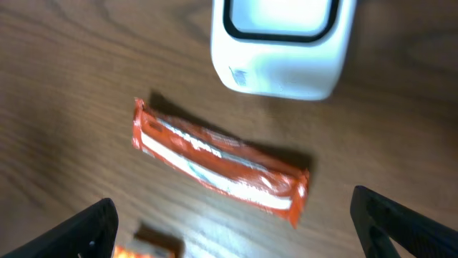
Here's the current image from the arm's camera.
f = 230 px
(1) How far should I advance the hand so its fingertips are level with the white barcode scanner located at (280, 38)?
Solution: Looks like 8.1 centimetres.
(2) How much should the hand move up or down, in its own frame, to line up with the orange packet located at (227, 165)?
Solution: It's 3.7 centimetres down.
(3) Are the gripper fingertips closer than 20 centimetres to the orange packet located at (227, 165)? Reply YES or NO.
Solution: YES
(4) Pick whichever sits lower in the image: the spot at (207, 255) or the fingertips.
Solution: In the image, the spot at (207, 255) appears lower than the fingertips.
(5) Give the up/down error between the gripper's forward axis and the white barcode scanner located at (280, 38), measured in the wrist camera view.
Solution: Estimate: 6.2 centimetres up.
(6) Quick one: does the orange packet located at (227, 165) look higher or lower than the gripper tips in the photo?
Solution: In the photo, the orange packet located at (227, 165) appears higher than the gripper tips.
